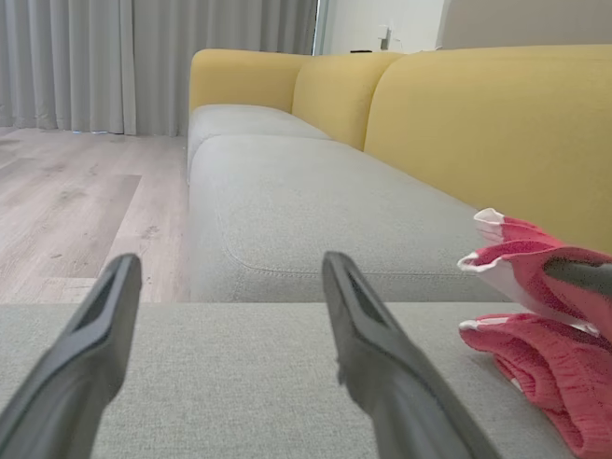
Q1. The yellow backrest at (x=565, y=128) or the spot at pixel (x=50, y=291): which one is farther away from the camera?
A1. The spot at pixel (x=50, y=291).

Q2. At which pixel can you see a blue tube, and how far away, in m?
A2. Blue tube not found.

